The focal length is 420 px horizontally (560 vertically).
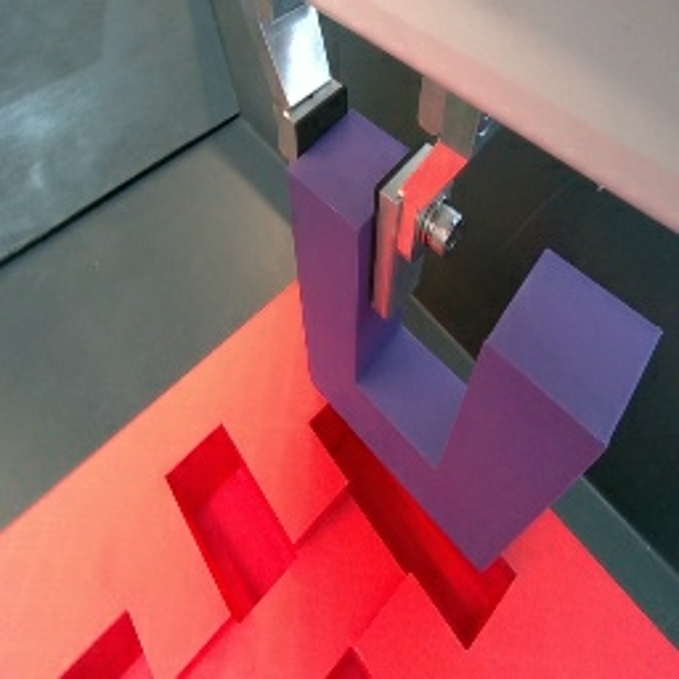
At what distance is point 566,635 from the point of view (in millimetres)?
168

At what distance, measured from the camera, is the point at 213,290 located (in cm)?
32.5

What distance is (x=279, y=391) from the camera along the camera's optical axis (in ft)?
0.734

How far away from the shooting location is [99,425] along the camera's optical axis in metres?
0.277

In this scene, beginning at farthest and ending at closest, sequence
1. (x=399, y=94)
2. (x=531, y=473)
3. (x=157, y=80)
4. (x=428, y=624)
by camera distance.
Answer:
(x=157, y=80) → (x=399, y=94) → (x=428, y=624) → (x=531, y=473)

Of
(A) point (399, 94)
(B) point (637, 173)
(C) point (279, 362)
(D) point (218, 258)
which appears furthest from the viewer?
(D) point (218, 258)

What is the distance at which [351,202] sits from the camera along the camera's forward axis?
0.121 metres

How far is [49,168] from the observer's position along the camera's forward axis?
0.355 m

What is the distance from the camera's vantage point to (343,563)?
0.631 ft

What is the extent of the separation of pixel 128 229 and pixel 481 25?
35.6 cm

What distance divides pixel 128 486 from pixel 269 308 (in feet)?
0.340

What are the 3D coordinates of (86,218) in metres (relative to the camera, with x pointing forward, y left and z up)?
(0.367, 0.220, 0.081)

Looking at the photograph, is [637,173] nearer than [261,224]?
Yes

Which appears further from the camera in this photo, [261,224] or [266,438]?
[261,224]

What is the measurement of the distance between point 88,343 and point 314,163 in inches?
10.01

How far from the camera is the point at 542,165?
223 millimetres

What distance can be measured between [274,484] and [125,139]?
308mm

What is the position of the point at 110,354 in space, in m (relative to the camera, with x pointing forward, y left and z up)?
(0.302, 0.163, -0.008)

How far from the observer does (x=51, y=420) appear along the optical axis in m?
0.280

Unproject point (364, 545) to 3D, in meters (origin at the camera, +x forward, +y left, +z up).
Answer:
(0.195, -0.016, -0.073)

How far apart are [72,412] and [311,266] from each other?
0.225 m

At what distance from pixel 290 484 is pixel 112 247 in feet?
0.817

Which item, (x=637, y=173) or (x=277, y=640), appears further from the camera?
(x=277, y=640)
